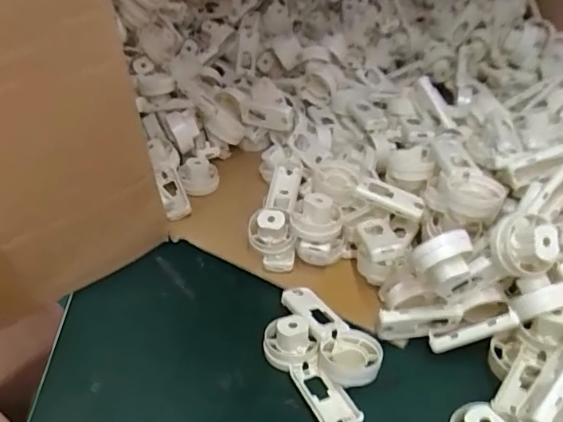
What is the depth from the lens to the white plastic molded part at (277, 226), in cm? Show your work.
Edges: (282, 166), (262, 254)
Real size across the view: about 7.7 cm
Apparent size = sqrt((282 - 262)^2 + (254 - 166)^2) = 90 px
Focal length: about 510 px
Depth = focal length * real size / apparent size = 510 * 7.7 / 90 = 43.6 cm
